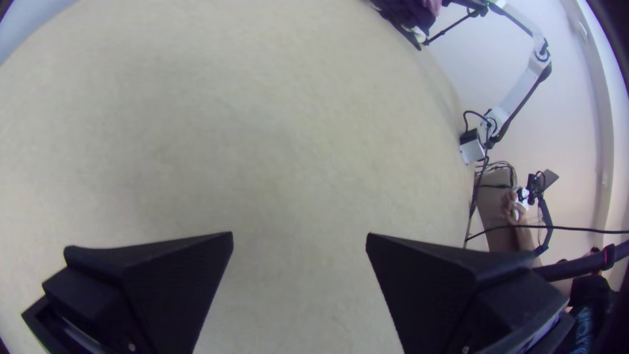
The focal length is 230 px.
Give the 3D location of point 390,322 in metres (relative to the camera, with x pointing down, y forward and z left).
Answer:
(0.177, 0.227, -0.115)

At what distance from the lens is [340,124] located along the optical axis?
25.7cm

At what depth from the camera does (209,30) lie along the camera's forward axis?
20.3cm

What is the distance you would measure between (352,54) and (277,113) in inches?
7.80

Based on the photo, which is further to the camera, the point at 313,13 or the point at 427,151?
the point at 427,151

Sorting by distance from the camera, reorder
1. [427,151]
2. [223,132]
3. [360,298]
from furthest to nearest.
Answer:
[427,151]
[360,298]
[223,132]

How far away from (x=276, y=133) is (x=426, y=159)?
0.895 feet

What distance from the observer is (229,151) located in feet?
0.611

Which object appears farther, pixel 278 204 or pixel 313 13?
pixel 313 13

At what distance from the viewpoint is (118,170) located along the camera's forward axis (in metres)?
0.136

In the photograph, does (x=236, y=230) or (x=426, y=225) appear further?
(x=426, y=225)

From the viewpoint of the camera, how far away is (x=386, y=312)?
22.8cm

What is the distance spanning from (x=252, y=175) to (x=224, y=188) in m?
0.028

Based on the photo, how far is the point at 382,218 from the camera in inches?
10.02

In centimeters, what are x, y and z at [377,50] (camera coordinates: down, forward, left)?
(-25.1, 36.5, -15.1)

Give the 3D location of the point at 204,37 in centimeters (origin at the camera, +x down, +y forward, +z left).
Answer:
(-15.9, 19.8, 10.4)

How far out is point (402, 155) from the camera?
0.307 m

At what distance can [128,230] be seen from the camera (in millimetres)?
132

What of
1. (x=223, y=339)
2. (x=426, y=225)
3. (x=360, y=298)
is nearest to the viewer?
(x=223, y=339)

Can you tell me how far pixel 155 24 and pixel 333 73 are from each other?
0.236m

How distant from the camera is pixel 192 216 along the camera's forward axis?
0.523 feet

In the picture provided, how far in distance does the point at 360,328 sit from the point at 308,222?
13.7 centimetres

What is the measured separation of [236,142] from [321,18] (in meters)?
0.283
